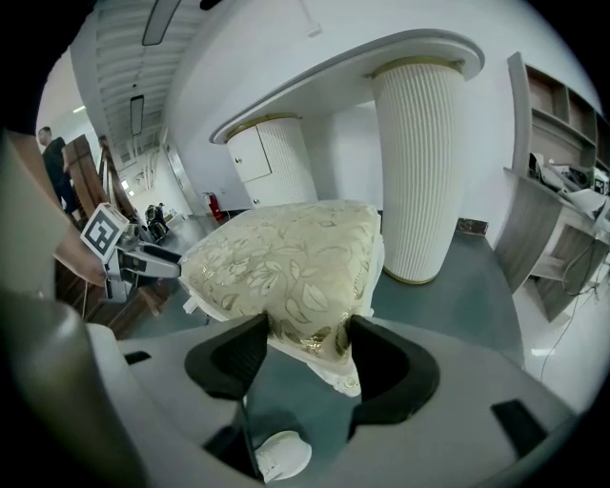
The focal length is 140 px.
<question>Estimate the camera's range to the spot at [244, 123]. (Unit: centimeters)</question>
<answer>50</answer>
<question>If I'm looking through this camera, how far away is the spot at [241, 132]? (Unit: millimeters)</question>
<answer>536</answer>
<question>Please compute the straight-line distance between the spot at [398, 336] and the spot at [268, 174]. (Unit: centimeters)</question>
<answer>76</answer>
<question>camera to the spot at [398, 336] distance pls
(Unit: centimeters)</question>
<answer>6</answer>
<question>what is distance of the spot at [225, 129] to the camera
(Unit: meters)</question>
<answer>0.51</answer>
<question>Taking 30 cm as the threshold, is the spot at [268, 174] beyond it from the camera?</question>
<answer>yes</answer>
